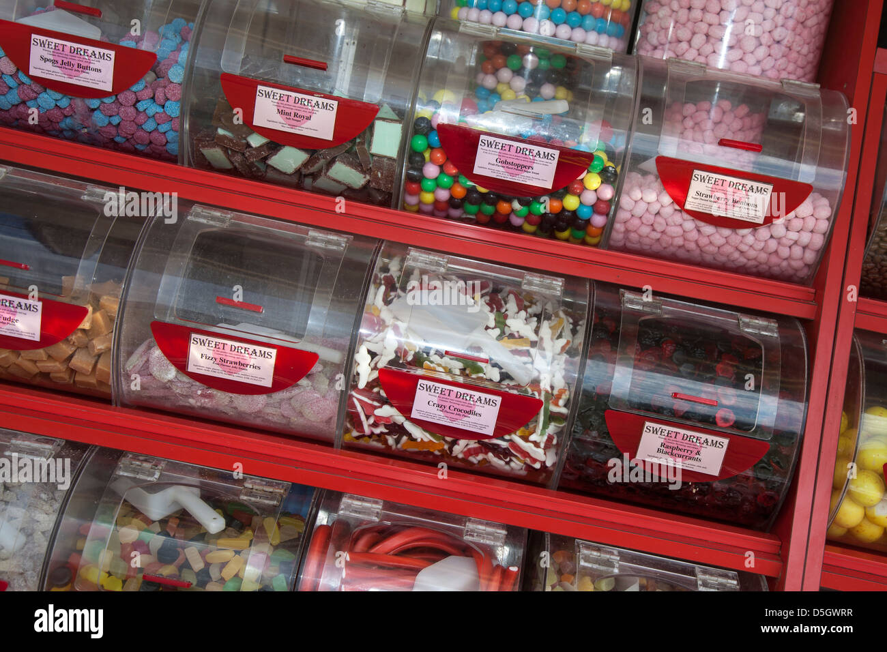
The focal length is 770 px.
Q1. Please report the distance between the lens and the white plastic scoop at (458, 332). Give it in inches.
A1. 27.2 in

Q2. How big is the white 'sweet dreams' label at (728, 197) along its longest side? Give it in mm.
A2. 70 mm

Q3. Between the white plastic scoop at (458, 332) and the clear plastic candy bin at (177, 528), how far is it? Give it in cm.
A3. 31.4 cm

